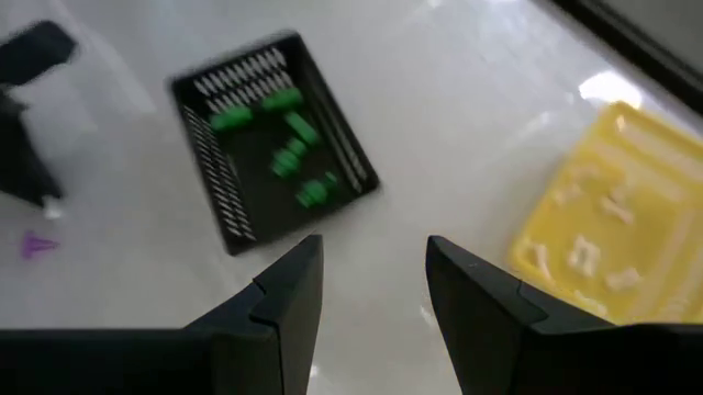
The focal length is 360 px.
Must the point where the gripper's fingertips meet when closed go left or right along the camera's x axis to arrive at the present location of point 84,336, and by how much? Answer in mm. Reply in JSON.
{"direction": "left", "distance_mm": 36}

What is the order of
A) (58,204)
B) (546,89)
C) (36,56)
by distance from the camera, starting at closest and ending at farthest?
(36,56), (58,204), (546,89)

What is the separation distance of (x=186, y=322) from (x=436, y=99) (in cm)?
28.0

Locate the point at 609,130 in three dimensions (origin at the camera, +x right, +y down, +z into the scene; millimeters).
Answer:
(201, -50, 273)

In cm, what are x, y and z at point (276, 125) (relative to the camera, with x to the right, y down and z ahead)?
(-6.5, -6.1, 31.6)

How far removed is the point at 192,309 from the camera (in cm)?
27.0

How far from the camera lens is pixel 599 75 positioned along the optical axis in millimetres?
334

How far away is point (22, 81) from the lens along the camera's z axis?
24.1 centimetres

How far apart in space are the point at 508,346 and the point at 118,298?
0.299 meters

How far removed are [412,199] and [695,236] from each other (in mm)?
203

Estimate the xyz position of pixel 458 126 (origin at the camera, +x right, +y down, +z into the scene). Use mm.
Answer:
(98, -60, 319)

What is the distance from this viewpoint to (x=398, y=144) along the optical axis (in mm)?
314

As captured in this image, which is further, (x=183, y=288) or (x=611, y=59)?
(x=611, y=59)

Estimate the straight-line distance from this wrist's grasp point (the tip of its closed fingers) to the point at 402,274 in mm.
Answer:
176

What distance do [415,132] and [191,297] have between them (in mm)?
229

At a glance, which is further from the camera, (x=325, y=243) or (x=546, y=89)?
(x=546, y=89)

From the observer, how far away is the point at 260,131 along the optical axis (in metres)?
0.315

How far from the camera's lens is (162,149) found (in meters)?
0.315

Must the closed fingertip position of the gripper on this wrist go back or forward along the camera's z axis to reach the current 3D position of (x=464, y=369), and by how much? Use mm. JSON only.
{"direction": "back", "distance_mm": 26}

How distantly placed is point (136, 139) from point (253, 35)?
0.491 feet

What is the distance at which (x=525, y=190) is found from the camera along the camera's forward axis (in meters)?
0.298

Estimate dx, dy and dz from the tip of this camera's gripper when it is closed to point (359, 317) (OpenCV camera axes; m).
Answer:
(-0.003, 0.074, 0.157)

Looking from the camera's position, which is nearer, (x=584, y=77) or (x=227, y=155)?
(x=227, y=155)

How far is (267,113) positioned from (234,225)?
0.116 m

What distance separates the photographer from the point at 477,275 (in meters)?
0.079

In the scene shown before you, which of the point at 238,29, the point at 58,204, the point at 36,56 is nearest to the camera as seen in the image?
the point at 36,56

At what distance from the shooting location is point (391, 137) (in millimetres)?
316
